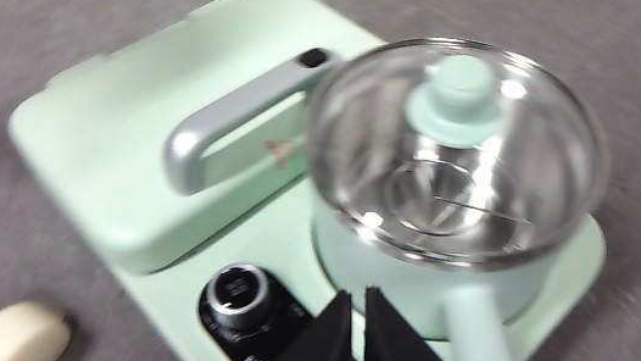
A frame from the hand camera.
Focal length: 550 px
Input: For the gripper to line up with the smooth bun, what vertical move in the gripper's own frame is needed? I need it in inches.
Output: 5.6 inches down
Input: Is the steamer located at the right of the gripper, in this picture? Yes or no?
Output: yes
Input: How far must the end effector move forward until its tips are level with the steamer? I need it in inches.
Output: 7.2 inches
Input: is the gripper right of the smooth bun
Yes or no?
Output: yes
